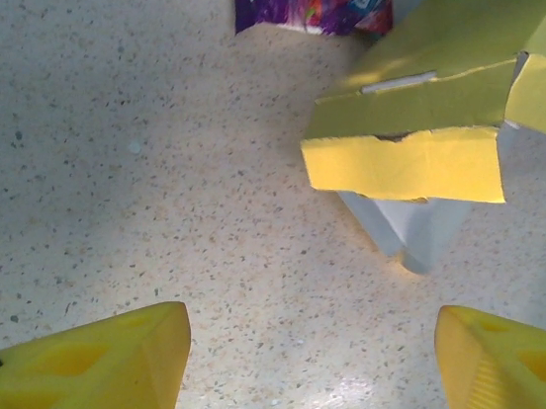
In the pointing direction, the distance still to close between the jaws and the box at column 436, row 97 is 4.4 in.
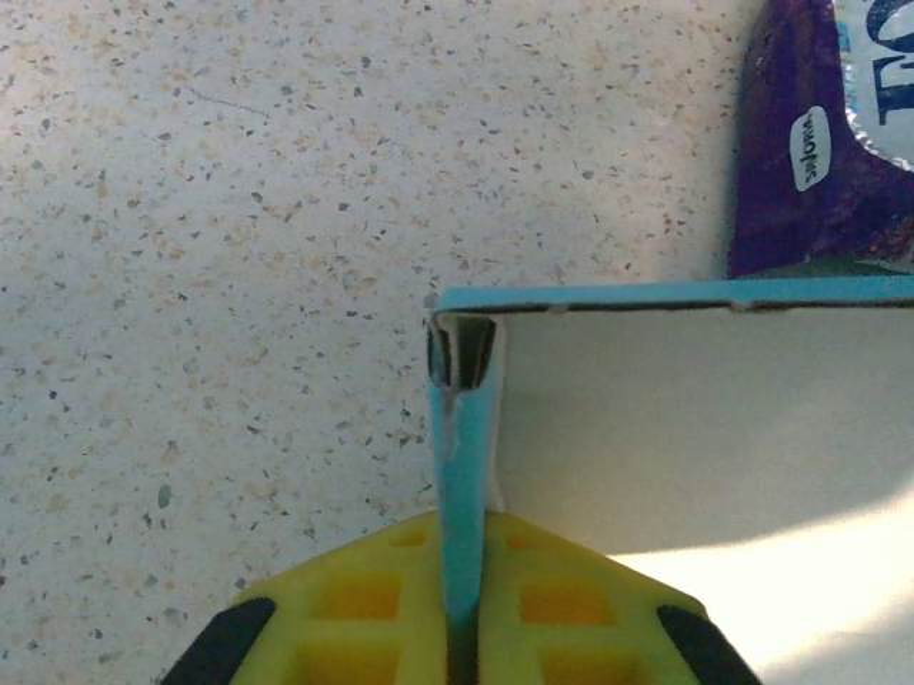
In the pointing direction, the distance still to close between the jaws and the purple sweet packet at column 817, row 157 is 3.1 in.
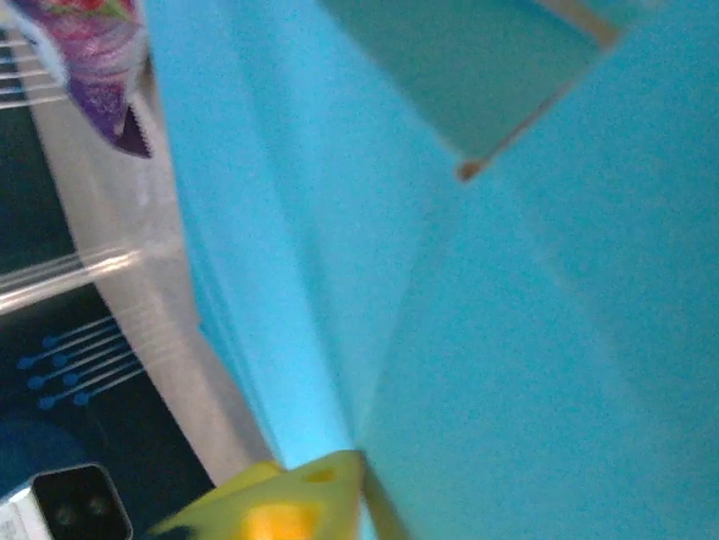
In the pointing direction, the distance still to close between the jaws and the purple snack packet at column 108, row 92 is 6.3 in.
